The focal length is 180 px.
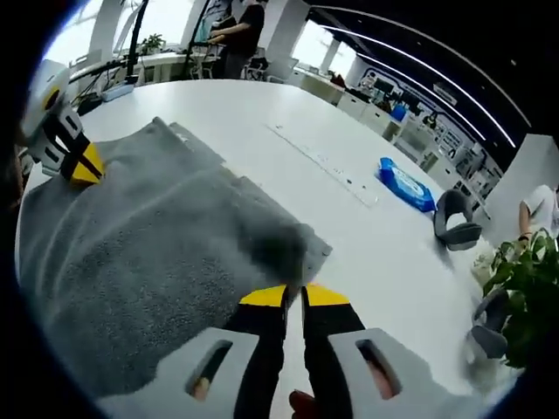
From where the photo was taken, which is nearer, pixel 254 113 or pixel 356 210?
pixel 356 210

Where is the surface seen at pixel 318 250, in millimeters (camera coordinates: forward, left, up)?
(192, -31, -50)

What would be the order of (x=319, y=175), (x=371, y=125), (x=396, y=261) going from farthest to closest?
(x=371, y=125) → (x=319, y=175) → (x=396, y=261)

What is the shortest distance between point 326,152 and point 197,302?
35.1 centimetres

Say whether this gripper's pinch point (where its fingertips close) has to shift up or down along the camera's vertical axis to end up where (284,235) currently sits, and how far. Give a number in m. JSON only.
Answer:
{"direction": "up", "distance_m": 0.023}

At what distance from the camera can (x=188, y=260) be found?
13.4cm

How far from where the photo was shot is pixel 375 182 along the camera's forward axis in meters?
0.364

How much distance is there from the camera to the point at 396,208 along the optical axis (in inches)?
12.76

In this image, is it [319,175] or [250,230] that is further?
[319,175]

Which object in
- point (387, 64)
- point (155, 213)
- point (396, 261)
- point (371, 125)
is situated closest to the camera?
point (155, 213)

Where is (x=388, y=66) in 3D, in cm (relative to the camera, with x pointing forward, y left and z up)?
(418.3, -326.2, 450.9)

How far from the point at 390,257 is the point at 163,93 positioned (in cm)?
65.6

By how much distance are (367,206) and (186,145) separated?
300 mm

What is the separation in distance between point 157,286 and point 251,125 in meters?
0.336

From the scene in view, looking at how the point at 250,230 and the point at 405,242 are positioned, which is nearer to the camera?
the point at 250,230

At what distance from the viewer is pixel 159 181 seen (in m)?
0.176

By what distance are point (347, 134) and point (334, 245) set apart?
0.435 m

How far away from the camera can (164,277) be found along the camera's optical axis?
11.5 cm

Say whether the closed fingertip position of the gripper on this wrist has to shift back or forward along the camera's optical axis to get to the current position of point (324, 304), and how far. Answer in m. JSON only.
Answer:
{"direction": "back", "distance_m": 0.047}

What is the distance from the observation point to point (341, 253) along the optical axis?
200 mm

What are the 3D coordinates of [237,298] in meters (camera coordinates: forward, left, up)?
(0.128, 0.041, -0.075)

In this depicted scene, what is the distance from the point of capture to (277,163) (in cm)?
28.3

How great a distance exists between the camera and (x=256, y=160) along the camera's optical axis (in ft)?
0.890

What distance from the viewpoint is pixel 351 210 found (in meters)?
0.264

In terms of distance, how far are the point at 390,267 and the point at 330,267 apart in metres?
0.097

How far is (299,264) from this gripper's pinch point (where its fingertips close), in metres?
0.041

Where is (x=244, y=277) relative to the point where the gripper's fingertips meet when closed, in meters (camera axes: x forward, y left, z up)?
(0.016, 0.049, -0.007)
